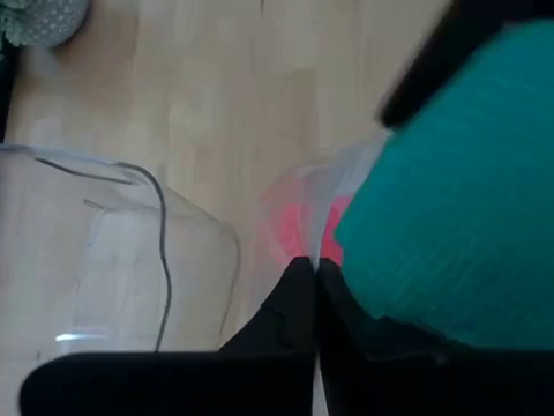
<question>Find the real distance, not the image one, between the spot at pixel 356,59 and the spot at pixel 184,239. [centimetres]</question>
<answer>19.1</answer>
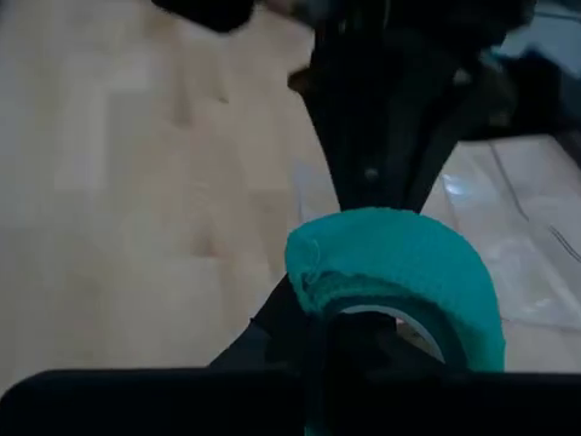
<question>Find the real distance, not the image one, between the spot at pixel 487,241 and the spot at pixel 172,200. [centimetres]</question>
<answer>32.1</answer>
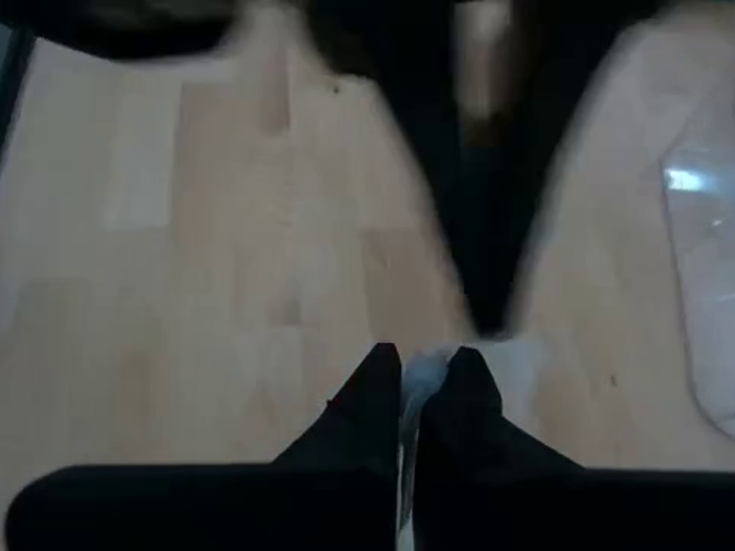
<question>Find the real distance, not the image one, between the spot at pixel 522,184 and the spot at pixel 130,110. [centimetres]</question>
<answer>35.5</answer>
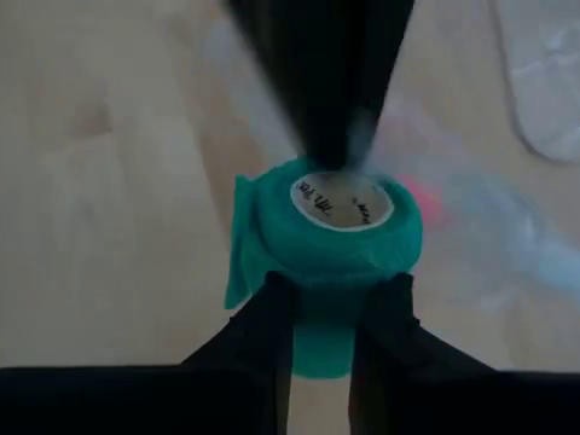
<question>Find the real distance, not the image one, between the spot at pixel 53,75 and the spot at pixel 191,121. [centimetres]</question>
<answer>8.4</answer>
